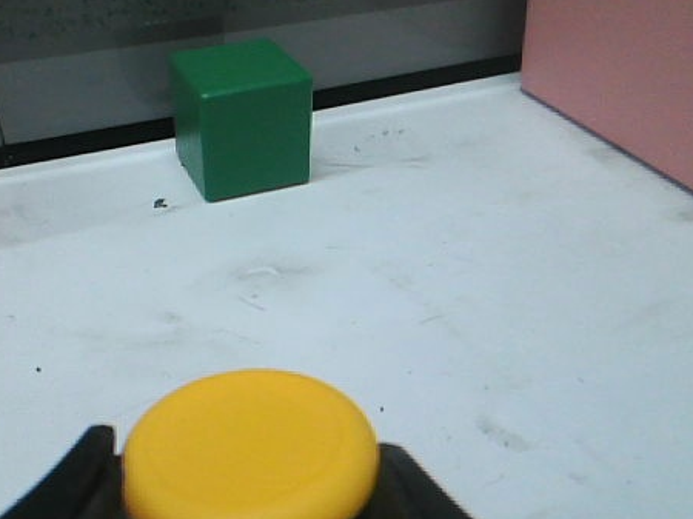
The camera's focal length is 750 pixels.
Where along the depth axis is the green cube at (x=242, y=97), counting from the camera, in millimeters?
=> 298 millimeters
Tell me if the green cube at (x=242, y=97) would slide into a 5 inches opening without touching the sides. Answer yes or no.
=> yes
